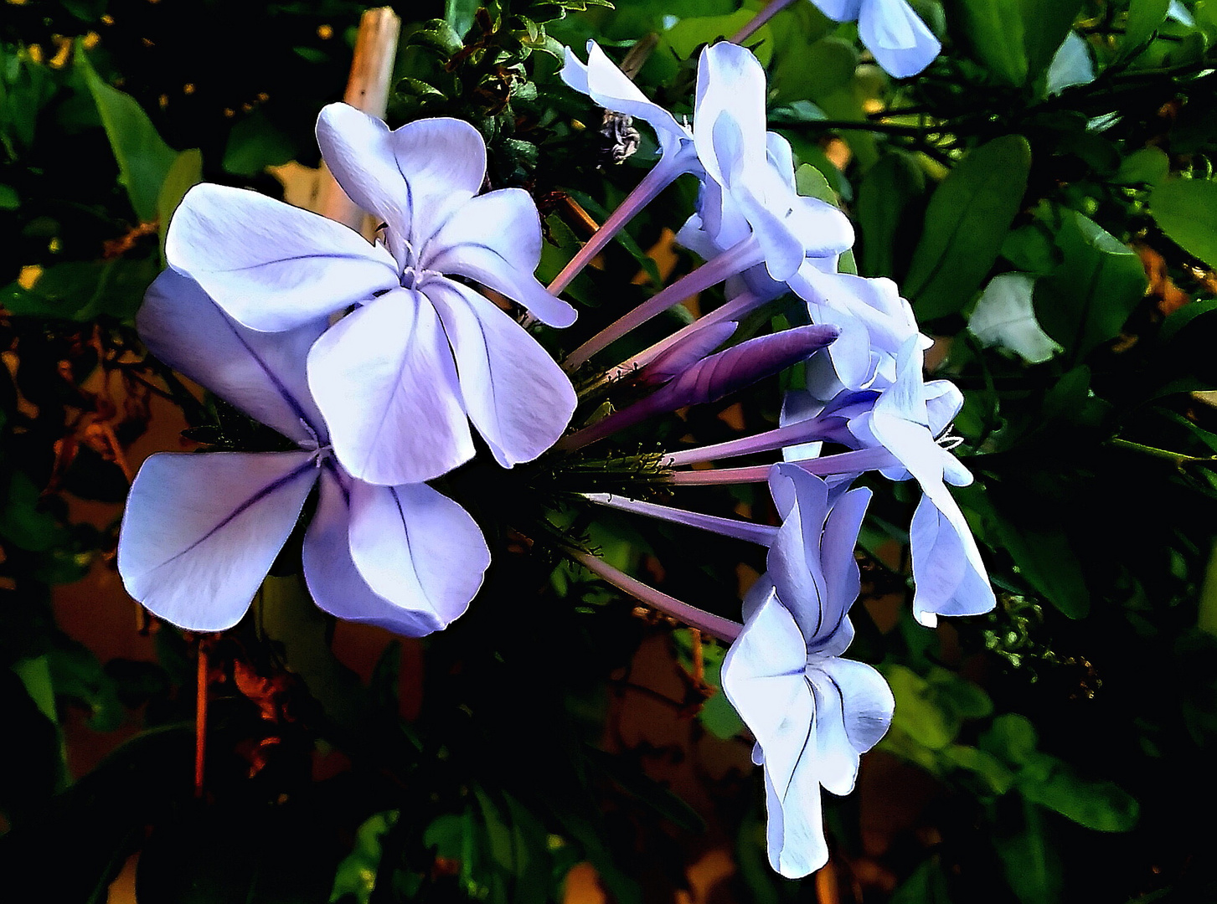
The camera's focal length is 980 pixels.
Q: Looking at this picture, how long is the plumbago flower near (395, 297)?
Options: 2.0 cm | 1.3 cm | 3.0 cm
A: 3.0 cm
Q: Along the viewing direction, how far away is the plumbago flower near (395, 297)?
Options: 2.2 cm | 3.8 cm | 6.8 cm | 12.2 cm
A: 6.8 cm
